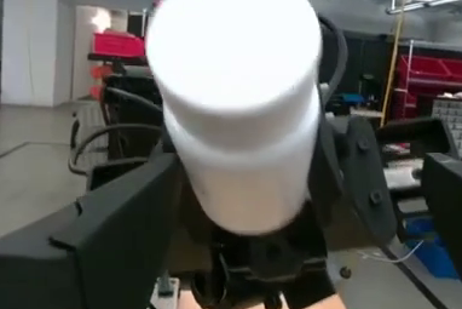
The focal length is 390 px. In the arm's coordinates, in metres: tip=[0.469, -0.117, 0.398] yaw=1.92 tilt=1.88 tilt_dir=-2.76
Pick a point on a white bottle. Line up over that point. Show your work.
White bottle: pixel (234, 36)
Spot straight below the gripper: (298, 179)
Offset right in the image ≈ -0.019 m
Offset up in the image ≈ -0.032 m (measured in the arm's xy plane; from this camera angle, the point appears above the landing spot)
Image right, in the arm's axes = (cos(yaw), sin(yaw)) = (cos(1.92), sin(1.92)) = (-0.342, 0.940)
Image up, in the arm's axes = (-sin(yaw), cos(yaw)) = (-0.940, -0.342)
Move = offset right * image right + offset up * image up = -0.019 * (-0.342, 0.940) + (-0.032) * (-0.940, -0.342) = (0.037, -0.007) m
Target = tip + move = (0.469, -0.117) + (0.037, -0.007) = (0.506, -0.124) m
Distance to move = sqrt(0.037^2 + (-0.007)^2) = 0.038 m
Already lined up (within 0.02 m)? 0.038 >= 0.02, so no
